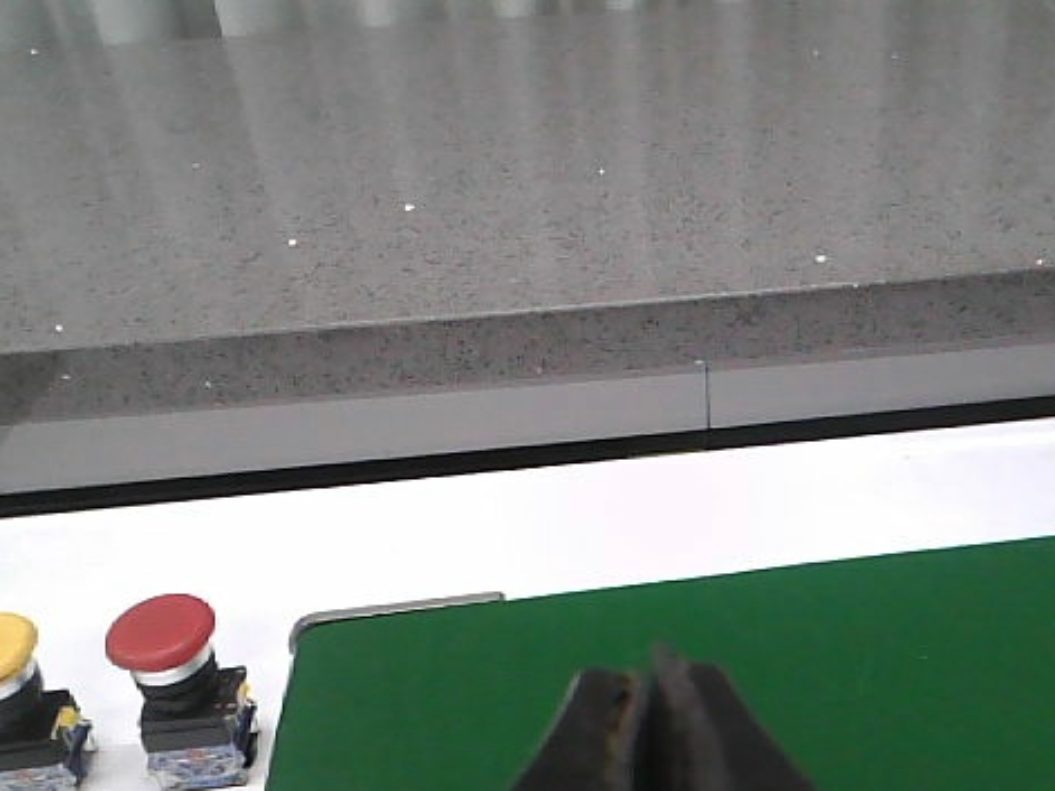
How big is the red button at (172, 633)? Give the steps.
Actual span ≈ 3.7 cm
Edge pixels: (108, 633), (211, 633)
Span in pixels = 211 - 108 = 103 px
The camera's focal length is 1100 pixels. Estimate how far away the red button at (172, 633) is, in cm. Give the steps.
Depth = focal length * actual span / span in pixels = 1100 * 3.7 / 103 = 39.5 cm
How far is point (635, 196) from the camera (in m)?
0.668
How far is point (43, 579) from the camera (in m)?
0.553
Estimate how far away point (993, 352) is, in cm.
60.0
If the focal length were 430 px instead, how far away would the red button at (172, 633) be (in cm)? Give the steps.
Depth = focal length * actual span / span in pixels = 430 * 3.7 / 103 = 15.4 cm
